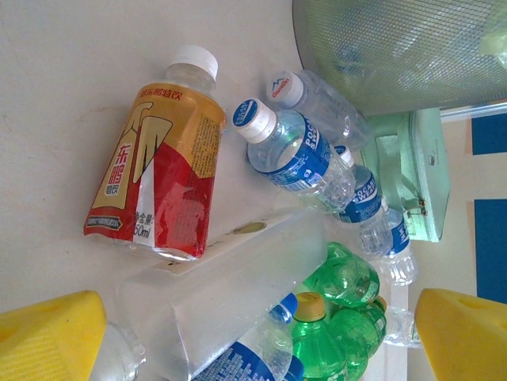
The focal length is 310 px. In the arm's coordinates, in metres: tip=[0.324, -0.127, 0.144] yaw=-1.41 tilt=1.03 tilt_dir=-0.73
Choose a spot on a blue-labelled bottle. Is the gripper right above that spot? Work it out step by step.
Blue-labelled bottle: pixel (289, 151)
Where the gripper would land: (77, 271)
Offset right in the picture ≈ 0.135 m
Offset up in the picture ≈ 0.084 m
Picture right, in the arm's axes = (cos(yaw), sin(yaw)) = (cos(-1.41), sin(-1.41)) = (0.160, -0.987)
Picture up, in the arm's axes = (-sin(yaw), cos(yaw)) = (0.987, 0.160)
Move = offset right * picture right + offset up * picture up = 0.135 * (0.160, -0.987) + 0.084 * (0.987, 0.160) = (0.105, -0.120) m
Target = tip + move = (0.324, -0.127) + (0.105, -0.120) = (0.429, -0.247) m
Length of the move = sqrt(0.105^2 + (-0.120)^2) = 0.159 m
Lined up (within 0.02 m)? 0.159 >= 0.02, so no
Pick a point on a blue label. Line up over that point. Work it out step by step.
Blue label: pixel (303, 172)
Where the gripper would land: (77, 271)
Offset right in the picture ≈ 0.155 m
Offset up in the picture ≈ 0.070 m
Picture right, in the arm's axes = (cos(yaw), sin(yaw)) = (cos(-1.41), sin(-1.41)) = (0.160, -0.987)
Picture up, in the arm's axes = (-sin(yaw), cos(yaw)) = (0.987, 0.160)
Move = offset right * picture right + offset up * picture up = 0.155 * (0.160, -0.987) + 0.070 * (0.987, 0.160) = (0.094, -0.142) m
Target = tip + move = (0.324, -0.127) + (0.094, -0.142) = (0.418, -0.269) m
Length of the move = sqrt(0.094^2 + (-0.142)^2) = 0.170 m
Lined up before the move (within 0.02 m)? 0.170 >= 0.02, so no
